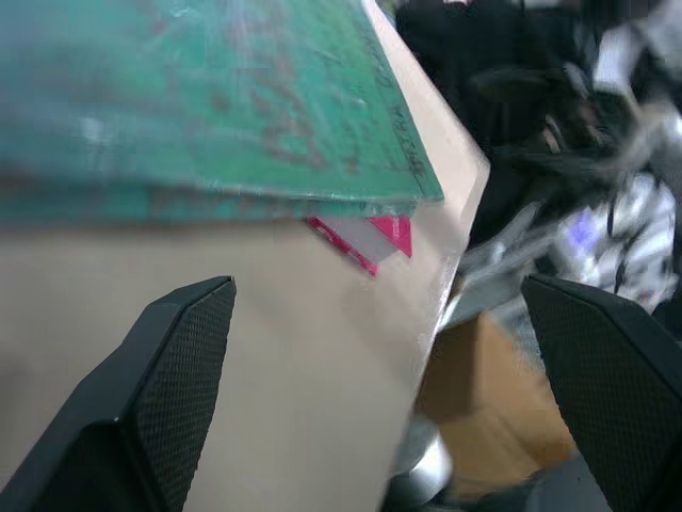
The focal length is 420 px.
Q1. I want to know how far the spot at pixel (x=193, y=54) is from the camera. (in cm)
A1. 15.8 centimeters

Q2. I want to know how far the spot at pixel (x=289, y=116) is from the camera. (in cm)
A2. 18.4 centimeters

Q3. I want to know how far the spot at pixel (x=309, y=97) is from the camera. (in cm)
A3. 20.5 centimeters

